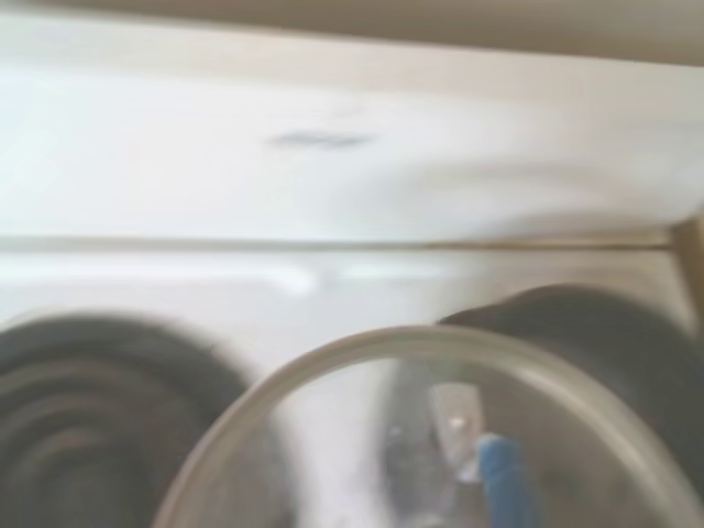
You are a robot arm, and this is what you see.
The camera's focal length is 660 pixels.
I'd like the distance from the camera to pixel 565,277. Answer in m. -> It's roughly 0.434 meters from the lens.
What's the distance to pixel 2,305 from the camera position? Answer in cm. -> That's 34.5 centimeters.
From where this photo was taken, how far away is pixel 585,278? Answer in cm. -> About 43.7 centimeters.
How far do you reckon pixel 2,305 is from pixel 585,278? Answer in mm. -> About 347 millimeters, straight-line.
